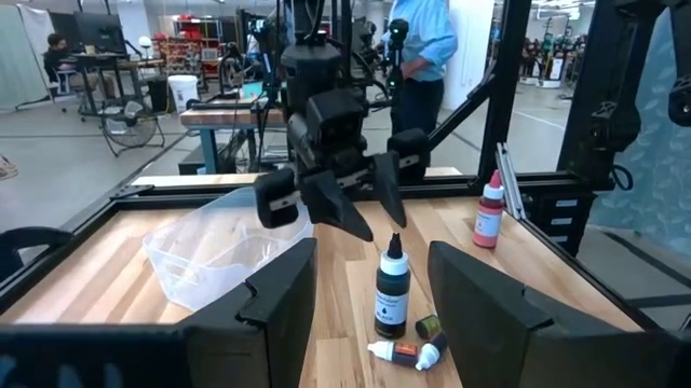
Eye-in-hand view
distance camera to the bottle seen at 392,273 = 345 millimeters.
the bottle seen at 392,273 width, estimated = 33 millimeters.
